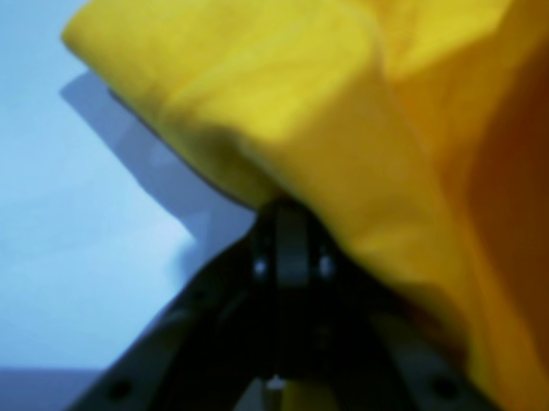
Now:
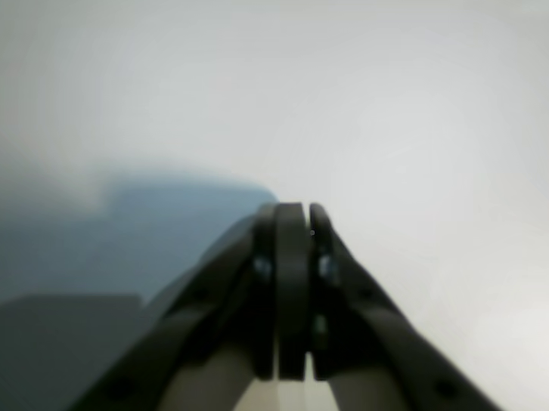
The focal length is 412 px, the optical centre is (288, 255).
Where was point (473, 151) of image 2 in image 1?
out of view
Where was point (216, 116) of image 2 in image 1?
out of view
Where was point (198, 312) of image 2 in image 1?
on the gripper
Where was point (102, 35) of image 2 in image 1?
out of view
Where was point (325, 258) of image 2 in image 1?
on the gripper
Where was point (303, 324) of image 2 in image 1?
on the gripper
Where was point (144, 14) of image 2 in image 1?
out of view
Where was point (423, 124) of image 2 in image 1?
out of view
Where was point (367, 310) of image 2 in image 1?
on the gripper
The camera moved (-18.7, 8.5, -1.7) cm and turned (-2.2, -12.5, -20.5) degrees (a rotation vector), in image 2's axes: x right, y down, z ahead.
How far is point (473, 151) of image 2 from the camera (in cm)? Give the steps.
Same point in image 1: out of view, so can't triangulate
Depth by eye ≈ 12.6 cm
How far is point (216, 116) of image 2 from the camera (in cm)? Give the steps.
Same point in image 1: out of view, so can't triangulate
Depth by eye ≈ 12.3 cm
